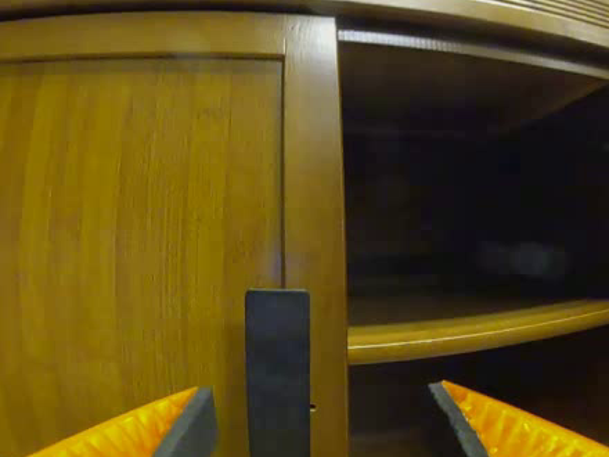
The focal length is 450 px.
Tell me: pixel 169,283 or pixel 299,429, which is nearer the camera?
Pixel 299,429.

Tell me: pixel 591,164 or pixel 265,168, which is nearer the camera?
Pixel 265,168.

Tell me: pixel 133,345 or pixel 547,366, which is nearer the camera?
Pixel 133,345.

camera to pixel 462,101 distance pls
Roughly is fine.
0.40 m.

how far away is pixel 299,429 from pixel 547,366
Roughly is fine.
0.42 m.

